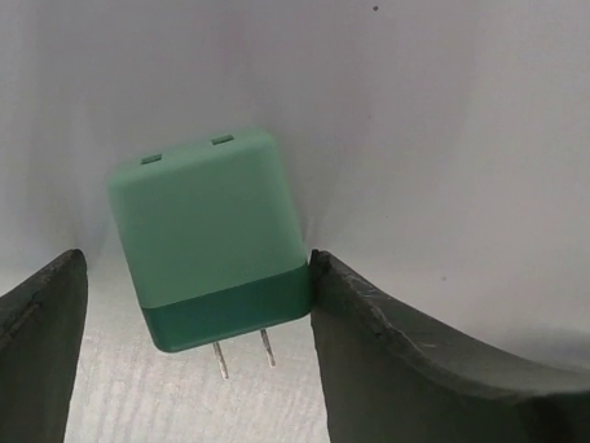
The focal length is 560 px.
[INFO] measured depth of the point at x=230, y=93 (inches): 5.6
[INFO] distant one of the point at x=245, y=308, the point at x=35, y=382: point at x=245, y=308
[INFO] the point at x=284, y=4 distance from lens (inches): 5.5
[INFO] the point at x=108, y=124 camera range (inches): 5.4
